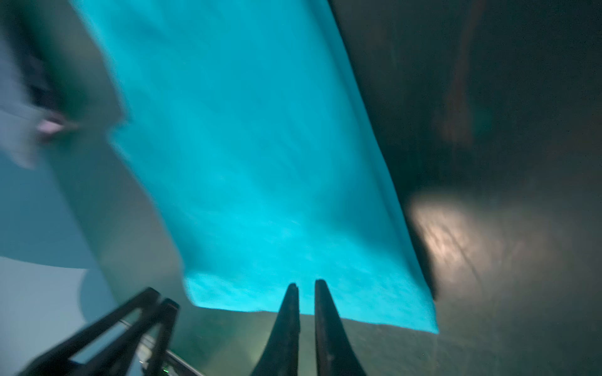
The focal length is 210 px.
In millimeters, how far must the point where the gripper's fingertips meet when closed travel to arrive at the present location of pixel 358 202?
55

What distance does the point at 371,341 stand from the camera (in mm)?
150

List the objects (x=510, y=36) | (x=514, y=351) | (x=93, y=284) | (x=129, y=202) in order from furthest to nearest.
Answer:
(x=93, y=284) → (x=129, y=202) → (x=514, y=351) → (x=510, y=36)

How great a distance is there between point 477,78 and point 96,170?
1.498 feet

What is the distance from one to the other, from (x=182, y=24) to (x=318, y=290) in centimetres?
15.0

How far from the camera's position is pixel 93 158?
31.7 centimetres

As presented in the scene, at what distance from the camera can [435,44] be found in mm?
86

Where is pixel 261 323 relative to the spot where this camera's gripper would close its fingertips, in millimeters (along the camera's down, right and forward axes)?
(89, -40, 121)

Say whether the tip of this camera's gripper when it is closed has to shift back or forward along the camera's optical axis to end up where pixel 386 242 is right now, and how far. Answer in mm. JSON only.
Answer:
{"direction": "forward", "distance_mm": 23}

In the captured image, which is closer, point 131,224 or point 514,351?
point 514,351

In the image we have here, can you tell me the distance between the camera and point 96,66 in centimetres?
22.8

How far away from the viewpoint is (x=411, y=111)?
0.320ft

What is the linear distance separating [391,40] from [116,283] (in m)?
0.671

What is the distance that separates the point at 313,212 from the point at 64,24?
0.349 metres

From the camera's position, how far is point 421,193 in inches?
4.16

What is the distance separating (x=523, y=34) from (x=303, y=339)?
0.228m

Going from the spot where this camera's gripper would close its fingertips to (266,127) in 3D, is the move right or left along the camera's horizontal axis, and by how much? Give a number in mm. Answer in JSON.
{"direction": "left", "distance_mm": 18}

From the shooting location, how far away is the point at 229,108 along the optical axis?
122 mm

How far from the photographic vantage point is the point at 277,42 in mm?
105

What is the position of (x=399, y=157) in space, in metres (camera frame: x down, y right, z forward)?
(-0.009, 0.050, 0.106)

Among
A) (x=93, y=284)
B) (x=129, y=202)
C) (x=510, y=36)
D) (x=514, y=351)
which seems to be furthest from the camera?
(x=93, y=284)

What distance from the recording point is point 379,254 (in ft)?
0.395

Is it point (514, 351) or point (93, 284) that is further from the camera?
point (93, 284)

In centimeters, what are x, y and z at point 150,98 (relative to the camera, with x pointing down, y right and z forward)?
(-5.2, -10.6, 14.7)

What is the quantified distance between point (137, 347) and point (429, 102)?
0.743 ft

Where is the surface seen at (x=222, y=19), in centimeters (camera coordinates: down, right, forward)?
(-7.7, -4.1, 10.9)

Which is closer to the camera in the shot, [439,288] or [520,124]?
[520,124]
